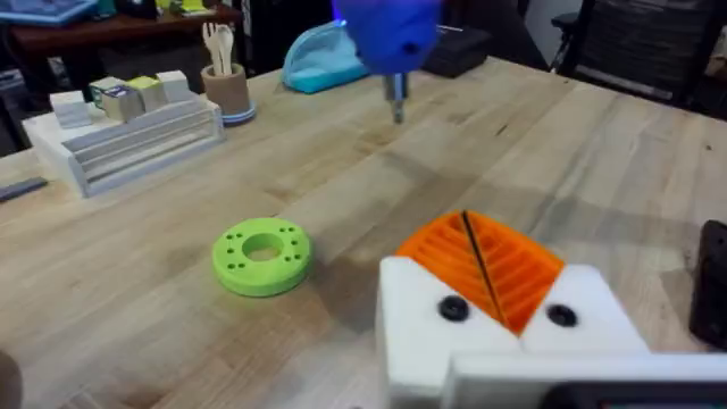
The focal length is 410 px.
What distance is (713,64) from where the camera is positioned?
1.39 metres

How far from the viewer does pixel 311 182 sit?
0.50m

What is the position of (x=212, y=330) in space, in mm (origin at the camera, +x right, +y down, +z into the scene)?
(-117, 96, 329)

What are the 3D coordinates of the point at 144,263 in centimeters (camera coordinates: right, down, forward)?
(-19.8, 5.0, 37.9)

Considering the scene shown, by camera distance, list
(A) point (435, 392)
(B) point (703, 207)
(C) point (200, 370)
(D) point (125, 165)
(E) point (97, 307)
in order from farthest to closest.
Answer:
(B) point (703, 207) > (D) point (125, 165) > (E) point (97, 307) > (C) point (200, 370) > (A) point (435, 392)

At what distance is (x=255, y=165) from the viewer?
0.52 m

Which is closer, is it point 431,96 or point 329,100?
point 329,100

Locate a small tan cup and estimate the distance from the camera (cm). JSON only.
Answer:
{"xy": [231, 92], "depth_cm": 57.5}

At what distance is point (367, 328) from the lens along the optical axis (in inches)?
13.39

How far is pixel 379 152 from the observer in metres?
0.57

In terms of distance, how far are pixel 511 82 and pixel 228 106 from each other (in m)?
0.55

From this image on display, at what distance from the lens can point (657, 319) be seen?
0.37 metres

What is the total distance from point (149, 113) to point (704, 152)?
0.80 m

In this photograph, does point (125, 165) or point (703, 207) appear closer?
point (125, 165)

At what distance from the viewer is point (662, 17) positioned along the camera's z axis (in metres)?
1.38

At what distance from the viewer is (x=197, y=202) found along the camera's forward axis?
0.45 metres

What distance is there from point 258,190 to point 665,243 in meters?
0.46

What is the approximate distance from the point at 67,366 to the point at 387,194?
1.104ft

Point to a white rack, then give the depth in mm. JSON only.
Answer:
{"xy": [125, 143], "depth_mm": 477}
